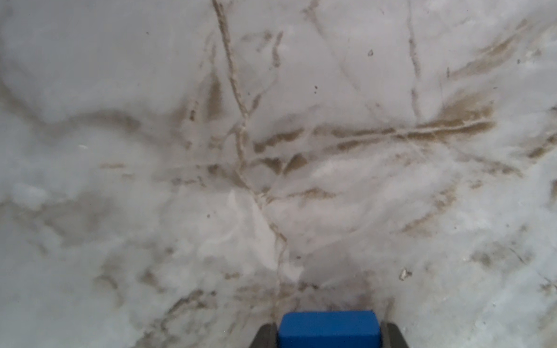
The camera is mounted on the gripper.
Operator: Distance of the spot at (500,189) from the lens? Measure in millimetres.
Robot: 95mm, roughly.
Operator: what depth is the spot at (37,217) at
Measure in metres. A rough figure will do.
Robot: I'd estimate 0.12m.
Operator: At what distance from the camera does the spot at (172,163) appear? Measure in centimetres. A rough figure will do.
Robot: Estimated at 11cm.
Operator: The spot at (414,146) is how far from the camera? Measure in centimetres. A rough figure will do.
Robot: I'd estimate 10cm.
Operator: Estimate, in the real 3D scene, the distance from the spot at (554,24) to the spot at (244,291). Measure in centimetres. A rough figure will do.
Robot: Close to 13cm.
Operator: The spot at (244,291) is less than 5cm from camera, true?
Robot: no
